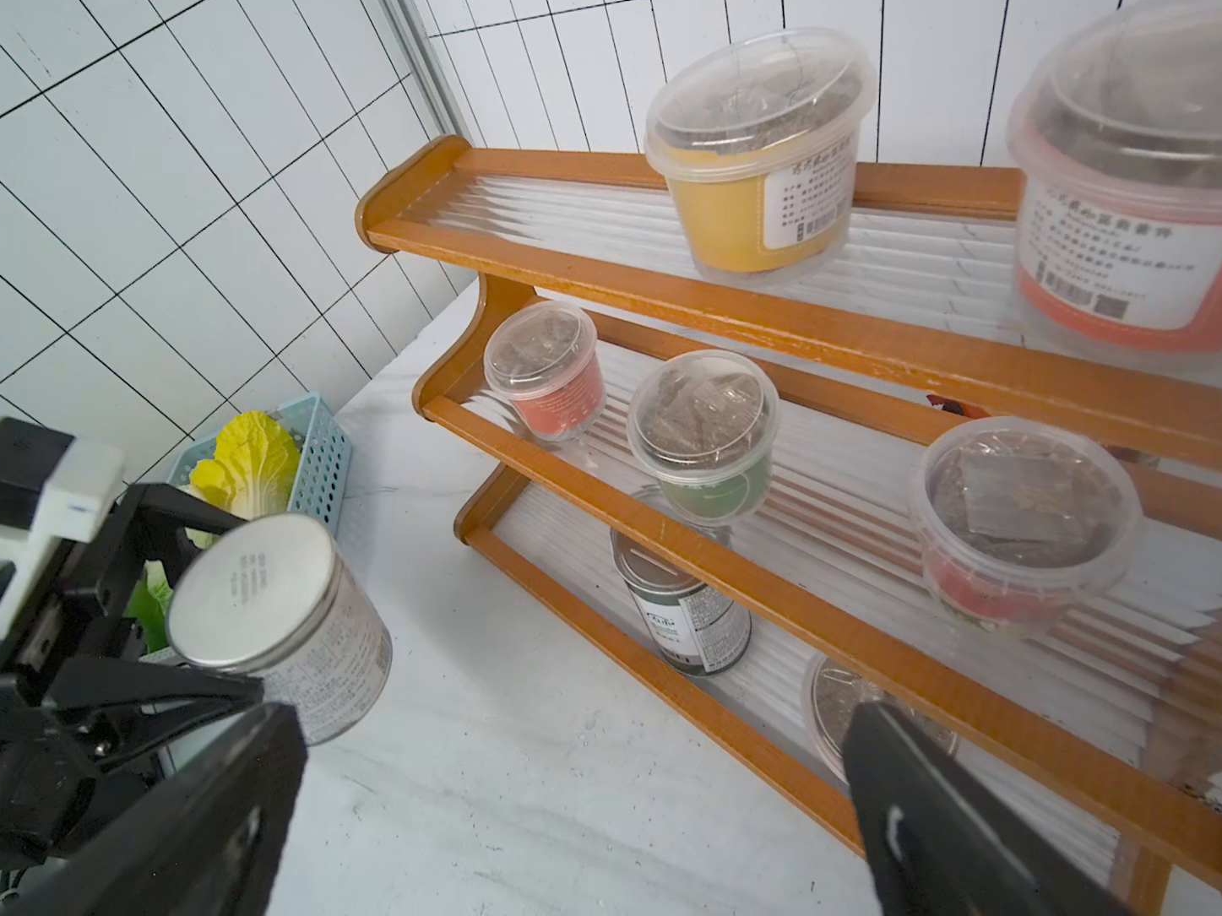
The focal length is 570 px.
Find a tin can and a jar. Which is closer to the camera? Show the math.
Tin can: pixel (270, 611), depth ≈ 27.7 cm
Jar: pixel (755, 119), depth ≈ 18.3 cm
Compare the depths: 18.3 < 27.7
Closer: jar
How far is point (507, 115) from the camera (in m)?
0.791
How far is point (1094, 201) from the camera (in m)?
0.130
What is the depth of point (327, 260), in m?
0.798
